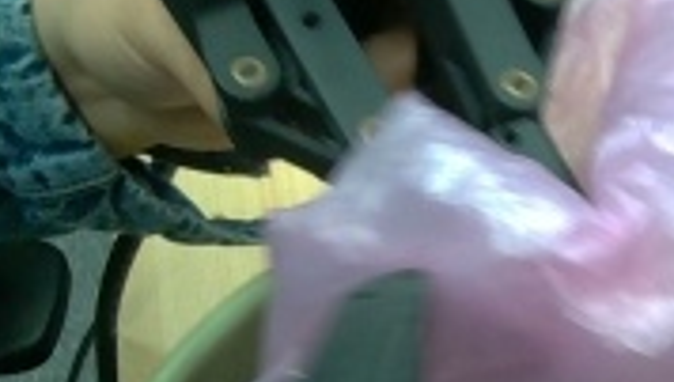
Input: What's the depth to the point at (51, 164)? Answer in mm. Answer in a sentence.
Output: I'd say 275 mm.
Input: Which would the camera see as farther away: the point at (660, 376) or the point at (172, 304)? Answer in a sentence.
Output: I'd go with the point at (172, 304).
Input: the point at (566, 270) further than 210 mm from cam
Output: no
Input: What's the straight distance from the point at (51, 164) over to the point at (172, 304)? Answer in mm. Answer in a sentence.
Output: They're about 210 mm apart.
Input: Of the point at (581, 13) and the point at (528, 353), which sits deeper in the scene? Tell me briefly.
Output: The point at (581, 13), I'd say.
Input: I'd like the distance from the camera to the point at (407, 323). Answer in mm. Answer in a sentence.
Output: I'd say 87 mm.
